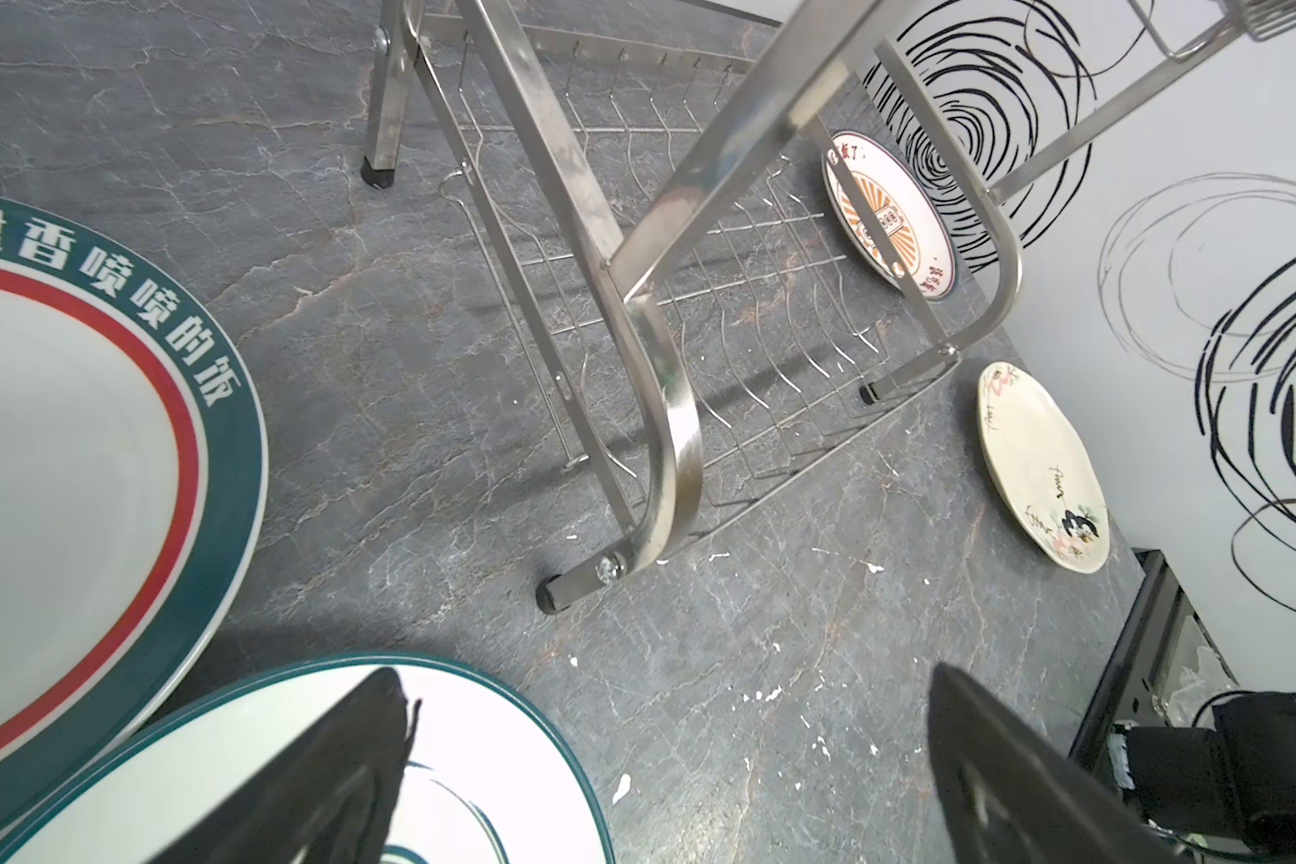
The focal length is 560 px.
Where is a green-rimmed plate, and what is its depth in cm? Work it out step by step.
Position in the image: (51, 428)
Opposite edges: (72, 222), (72, 774)
Apparent size = 774 - 222 = 552 px
Physical size ≈ 17.0 cm
Distance from the camera = focal length · physical size / apparent size = 560 · 17.0 / 552 = 17.2 cm
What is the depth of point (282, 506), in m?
0.223
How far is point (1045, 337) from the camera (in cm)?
69.7
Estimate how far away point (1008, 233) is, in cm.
35.7
